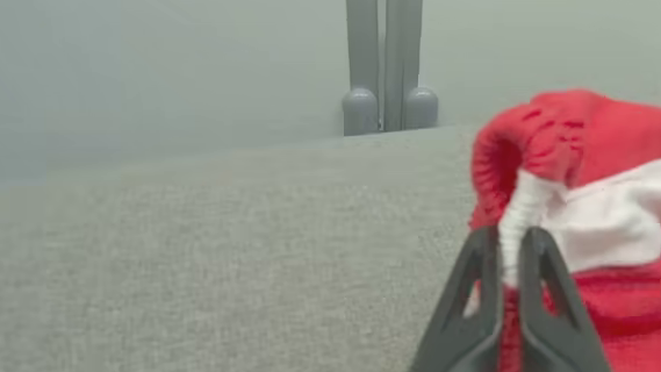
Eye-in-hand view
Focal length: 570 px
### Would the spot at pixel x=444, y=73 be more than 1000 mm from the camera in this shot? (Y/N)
N.

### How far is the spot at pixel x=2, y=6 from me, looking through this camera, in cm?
57.5

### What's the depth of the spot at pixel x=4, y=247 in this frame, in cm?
29.7

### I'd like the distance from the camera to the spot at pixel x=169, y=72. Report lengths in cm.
63.1

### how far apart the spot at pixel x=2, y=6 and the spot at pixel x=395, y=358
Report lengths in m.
0.511

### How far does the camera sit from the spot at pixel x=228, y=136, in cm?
68.3

